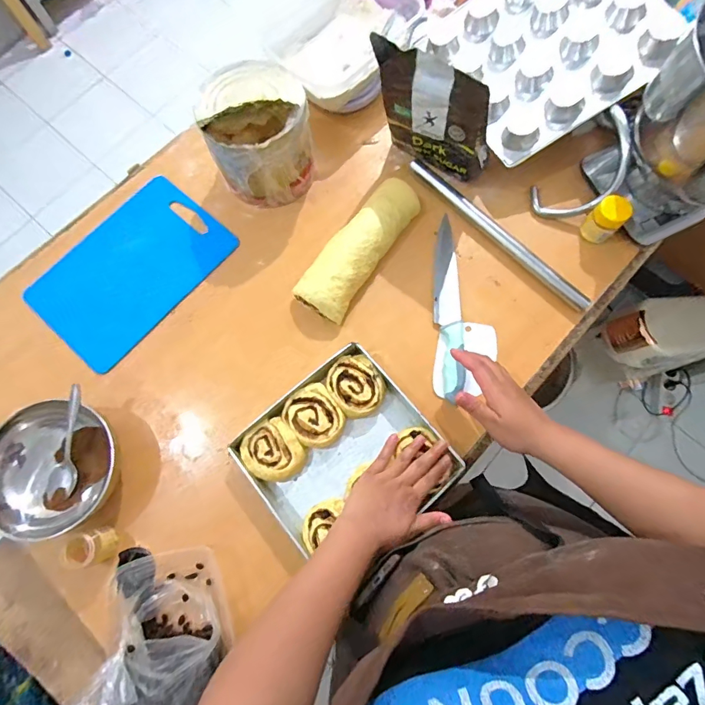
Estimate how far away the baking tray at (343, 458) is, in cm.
56.7
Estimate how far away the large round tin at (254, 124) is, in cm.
62.7
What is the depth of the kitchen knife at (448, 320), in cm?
62.8
